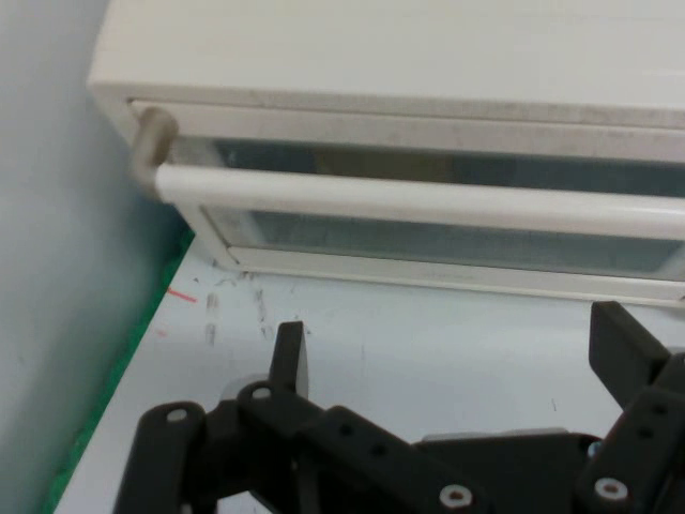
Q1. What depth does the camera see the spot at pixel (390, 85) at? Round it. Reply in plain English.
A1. The scene depth at the spot at pixel (390, 85) is 36 centimetres.

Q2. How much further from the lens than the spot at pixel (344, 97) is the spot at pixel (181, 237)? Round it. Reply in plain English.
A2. The spot at pixel (181, 237) sits deeper in the scene than the spot at pixel (344, 97), by 61 centimetres.

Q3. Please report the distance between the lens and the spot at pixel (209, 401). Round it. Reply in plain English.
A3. In this image, the depth of the spot at pixel (209, 401) is roughly 63 centimetres.

